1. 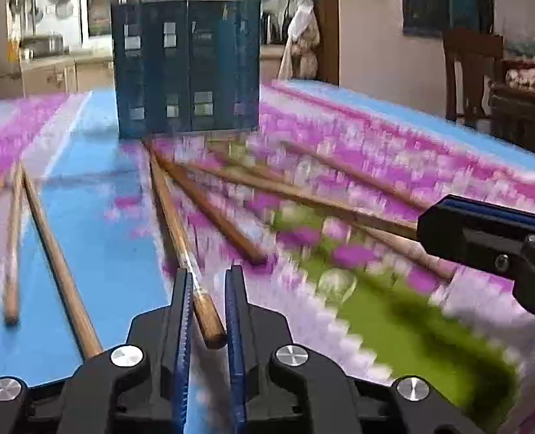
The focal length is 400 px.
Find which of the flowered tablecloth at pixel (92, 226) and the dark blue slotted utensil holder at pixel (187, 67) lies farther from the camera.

The dark blue slotted utensil holder.

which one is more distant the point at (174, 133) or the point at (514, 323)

The point at (174, 133).

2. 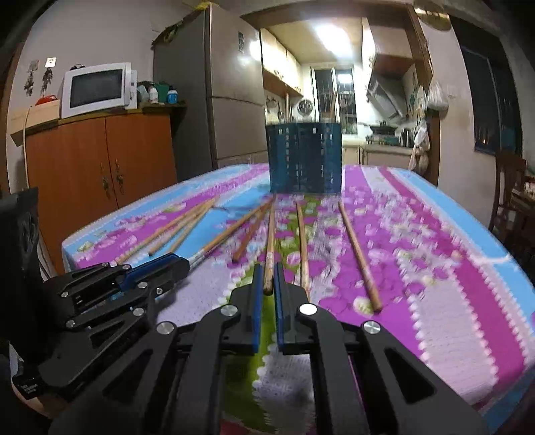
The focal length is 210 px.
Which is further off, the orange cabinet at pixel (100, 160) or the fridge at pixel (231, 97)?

The fridge.

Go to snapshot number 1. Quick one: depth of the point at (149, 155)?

320 mm.

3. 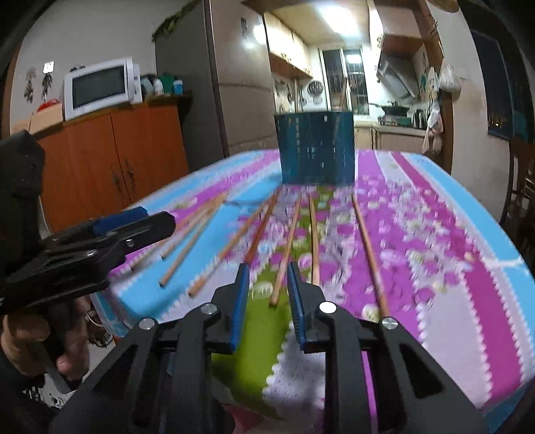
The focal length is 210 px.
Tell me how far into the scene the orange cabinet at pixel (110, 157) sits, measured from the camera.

667 mm.

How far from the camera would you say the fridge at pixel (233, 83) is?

924 mm.

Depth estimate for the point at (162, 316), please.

145 mm.

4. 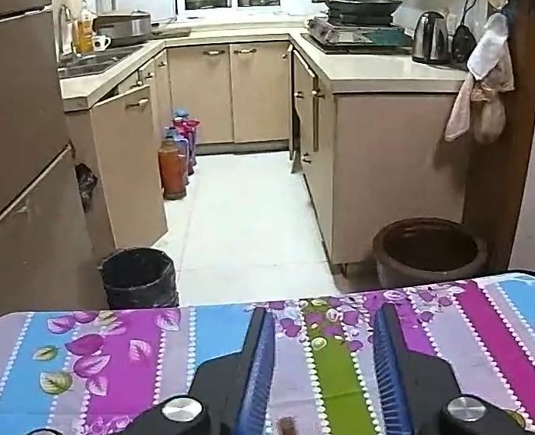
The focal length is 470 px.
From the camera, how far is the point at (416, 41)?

1719 mm.

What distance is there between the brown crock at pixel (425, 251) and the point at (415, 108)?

515 mm.

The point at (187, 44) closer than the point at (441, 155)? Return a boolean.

False

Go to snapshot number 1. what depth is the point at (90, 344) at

119 mm.

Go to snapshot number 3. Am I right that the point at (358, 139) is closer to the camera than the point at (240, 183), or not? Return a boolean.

False

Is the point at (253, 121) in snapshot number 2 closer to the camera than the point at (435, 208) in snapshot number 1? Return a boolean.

False

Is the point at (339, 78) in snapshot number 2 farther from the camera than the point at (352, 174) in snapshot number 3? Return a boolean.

True

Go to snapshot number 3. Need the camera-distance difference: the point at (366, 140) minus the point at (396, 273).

2475 mm.

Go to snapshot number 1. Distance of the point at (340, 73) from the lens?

1602 mm.

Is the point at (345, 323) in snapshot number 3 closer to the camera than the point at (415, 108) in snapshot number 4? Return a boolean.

True

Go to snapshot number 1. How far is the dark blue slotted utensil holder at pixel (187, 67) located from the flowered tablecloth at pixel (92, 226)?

203 mm.

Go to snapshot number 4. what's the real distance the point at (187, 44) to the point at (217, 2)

640 mm.

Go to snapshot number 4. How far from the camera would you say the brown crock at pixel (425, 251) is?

1637 mm.

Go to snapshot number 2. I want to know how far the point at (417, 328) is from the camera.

95 mm.

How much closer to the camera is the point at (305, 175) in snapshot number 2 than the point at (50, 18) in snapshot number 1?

2450 mm.

